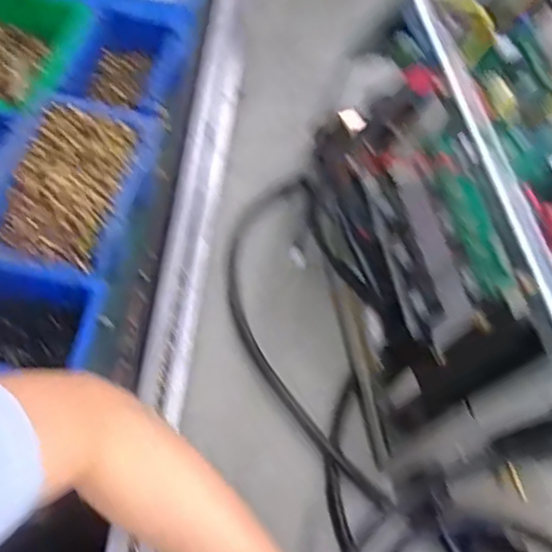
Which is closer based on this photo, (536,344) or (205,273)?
(536,344)

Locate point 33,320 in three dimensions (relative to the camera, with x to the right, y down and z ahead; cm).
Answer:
(-20.3, 3.8, 45.7)

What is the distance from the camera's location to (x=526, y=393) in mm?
376

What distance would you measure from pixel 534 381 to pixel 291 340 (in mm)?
247

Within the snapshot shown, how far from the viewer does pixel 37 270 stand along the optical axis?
0.45 meters

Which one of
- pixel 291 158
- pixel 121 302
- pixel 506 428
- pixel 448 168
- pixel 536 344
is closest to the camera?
pixel 536 344

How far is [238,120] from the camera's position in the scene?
707mm

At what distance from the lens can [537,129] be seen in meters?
0.48

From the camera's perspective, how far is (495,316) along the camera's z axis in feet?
1.32

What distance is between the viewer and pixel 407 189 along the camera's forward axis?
52.4 cm

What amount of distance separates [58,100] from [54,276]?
7.49 inches

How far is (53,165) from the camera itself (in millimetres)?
514

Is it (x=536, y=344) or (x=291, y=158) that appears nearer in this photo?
(x=536, y=344)

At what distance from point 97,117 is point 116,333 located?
0.668 ft

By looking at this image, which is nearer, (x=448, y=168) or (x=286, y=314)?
(x=448, y=168)

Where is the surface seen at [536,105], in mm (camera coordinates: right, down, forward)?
(177, -120, 482)

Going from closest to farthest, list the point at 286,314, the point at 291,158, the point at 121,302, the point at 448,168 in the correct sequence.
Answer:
the point at 448,168
the point at 121,302
the point at 286,314
the point at 291,158

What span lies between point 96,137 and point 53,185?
71 millimetres

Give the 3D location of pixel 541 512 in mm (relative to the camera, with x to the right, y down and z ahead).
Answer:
(204, 193, 517)

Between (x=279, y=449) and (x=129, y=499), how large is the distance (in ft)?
0.70

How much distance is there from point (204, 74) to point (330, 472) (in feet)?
1.61

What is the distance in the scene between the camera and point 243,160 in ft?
2.23

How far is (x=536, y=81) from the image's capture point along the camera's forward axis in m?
0.49
